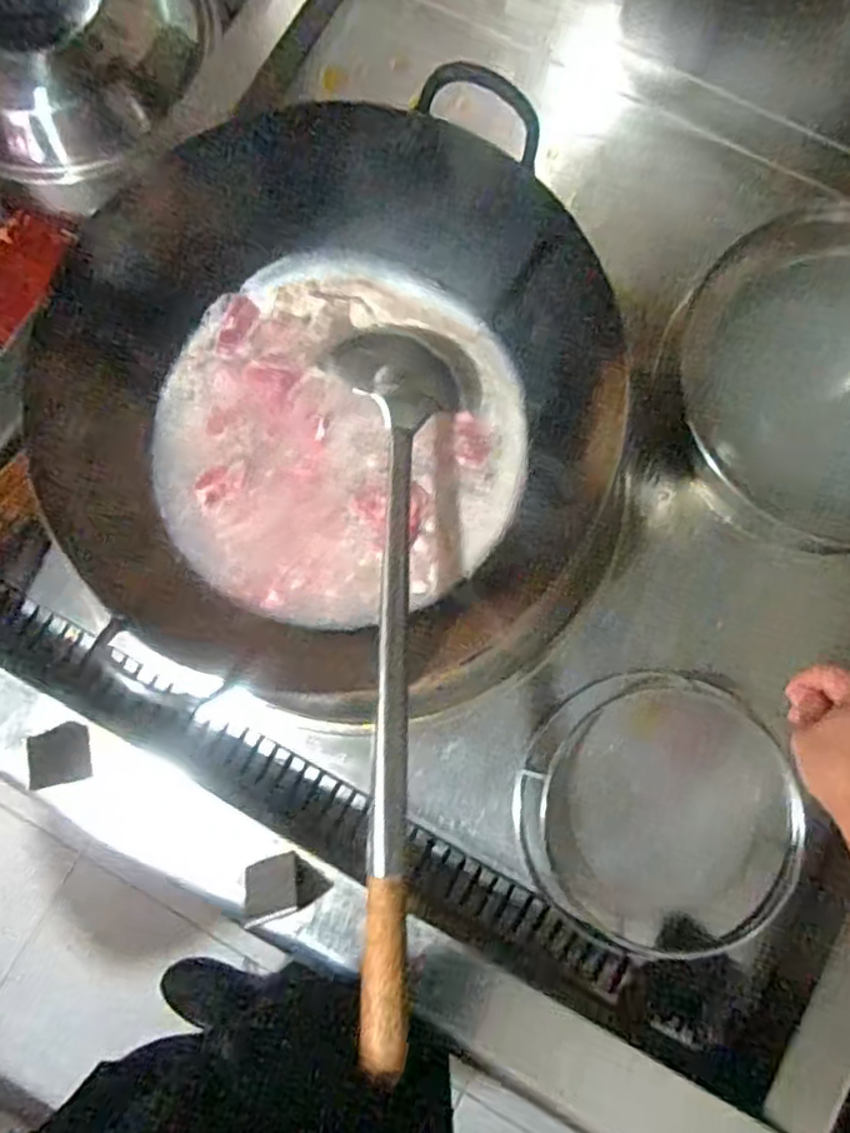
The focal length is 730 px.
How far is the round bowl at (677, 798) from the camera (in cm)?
64.3
